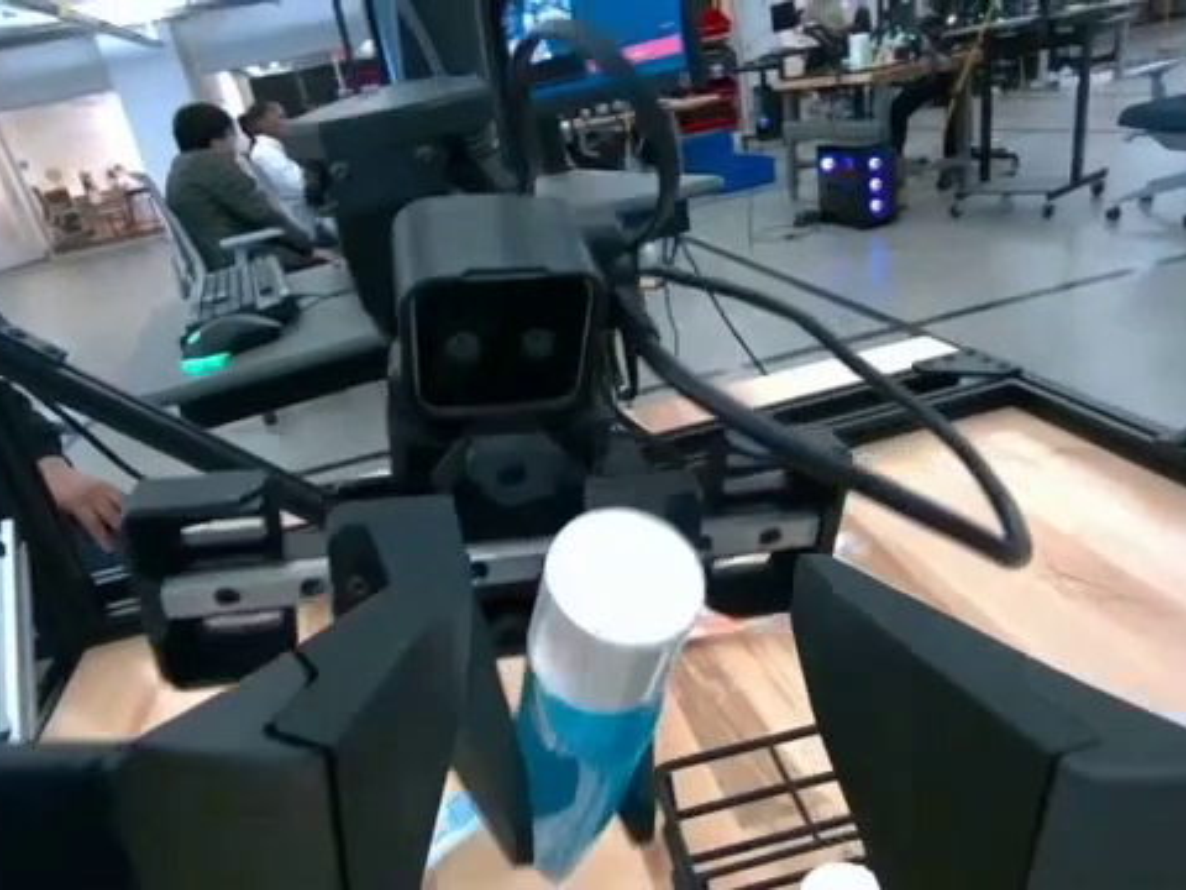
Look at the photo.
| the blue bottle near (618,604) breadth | 0.8 inches. |
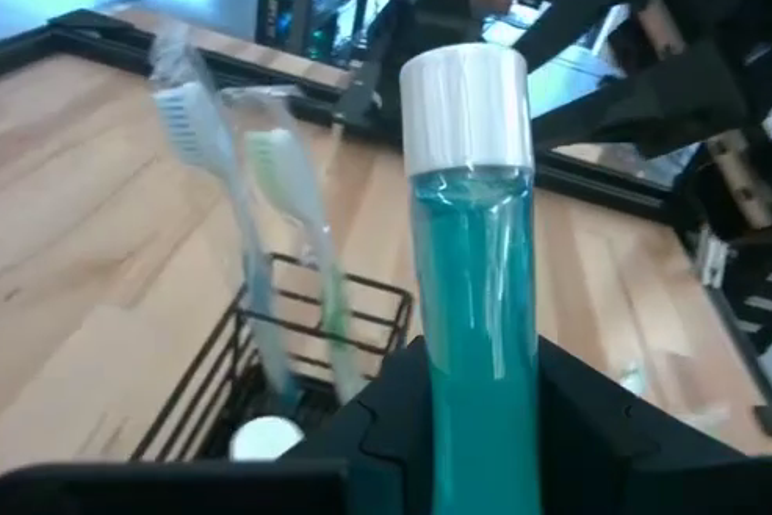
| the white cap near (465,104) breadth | 0.9 inches. |
